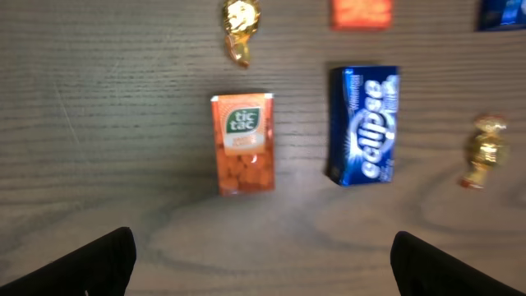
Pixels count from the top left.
In the photo, the gold sweet is found to the left of the gripper.
Lining up the fingers on the blue pack means moving them 6 cm right and 1 cm up.
The along-axis distance from the fingertips to the gold sweet works out to 11 cm.
Along the camera's viewing axis, the blue pack is 17 cm out.
